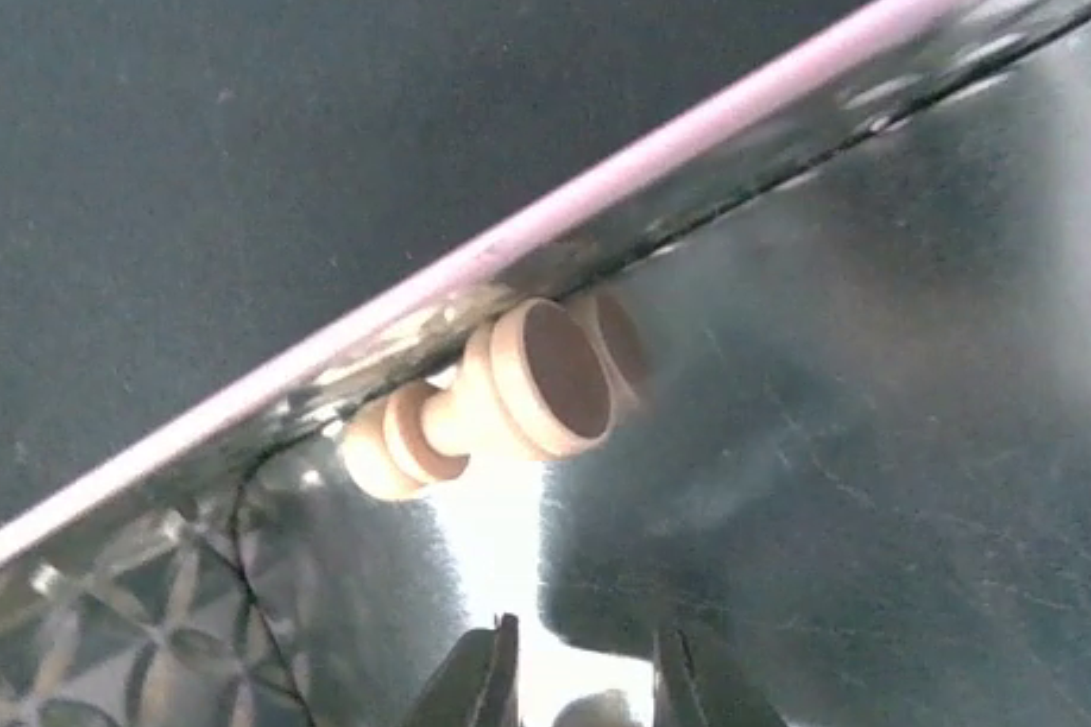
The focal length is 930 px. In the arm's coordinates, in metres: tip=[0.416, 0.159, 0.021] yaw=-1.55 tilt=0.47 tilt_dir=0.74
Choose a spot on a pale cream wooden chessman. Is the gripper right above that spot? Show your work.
Pale cream wooden chessman: pixel (531, 395)
Spot straight below the gripper: (609, 642)
Gap right in the image ~ -0.002 m
Gap up in the image ~ 0.030 m
Image right, in the arm's axes = (cos(yaw), sin(yaw)) = (cos(-1.55), sin(-1.55)) = (0.021, -1.000)
Image up, in the arm's axes = (-sin(yaw), cos(yaw)) = (1.000, 0.021)
Move = gap right * image right + gap up * image up = -0.002 * (0.021, -1.000) + 0.030 * (1.000, 0.021) = (0.030, 0.003) m
New position = tip + move = (0.416, 0.159) + (0.030, 0.003) = (0.446, 0.162) m
Length of the move = sqrt(0.030**2 + 0.003**2) = 0.030 m
Lined up (within 0.02 m)? 0.030 >= 0.02, so no
